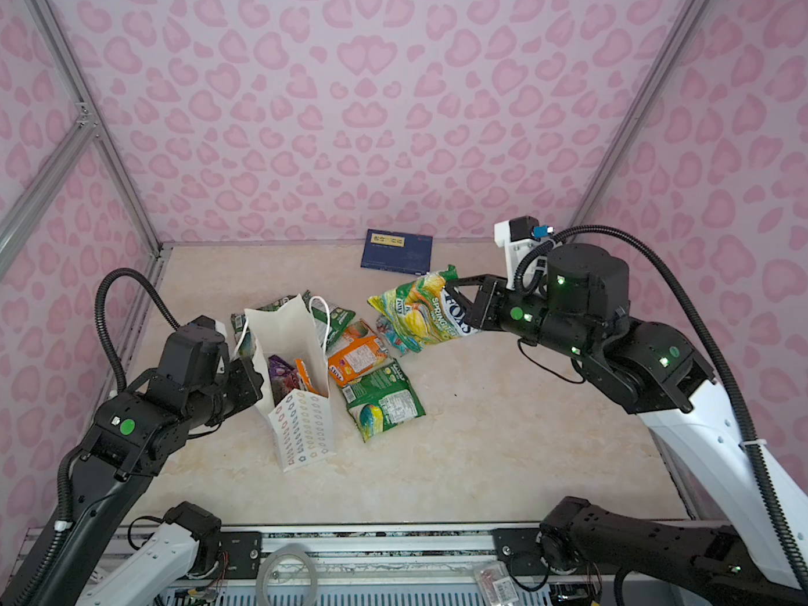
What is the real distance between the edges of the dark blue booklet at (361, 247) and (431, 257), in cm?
19.0
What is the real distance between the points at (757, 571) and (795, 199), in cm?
57.3
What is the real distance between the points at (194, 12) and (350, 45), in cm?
30.3
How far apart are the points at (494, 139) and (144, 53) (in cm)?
78.2
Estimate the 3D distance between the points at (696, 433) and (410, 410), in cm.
54.5
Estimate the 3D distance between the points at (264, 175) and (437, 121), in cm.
43.7
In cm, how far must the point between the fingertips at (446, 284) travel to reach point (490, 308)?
10.9
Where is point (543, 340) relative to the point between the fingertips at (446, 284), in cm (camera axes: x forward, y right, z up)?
-13.0, 7.8, -6.2
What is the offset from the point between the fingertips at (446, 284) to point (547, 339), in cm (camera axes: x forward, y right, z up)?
-13.4, 8.0, -6.0
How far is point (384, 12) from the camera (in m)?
0.833
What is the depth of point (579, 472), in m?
0.841
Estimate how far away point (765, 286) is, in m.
0.717
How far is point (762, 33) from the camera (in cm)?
71.1
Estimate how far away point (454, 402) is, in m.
0.935
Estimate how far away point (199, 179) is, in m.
1.099
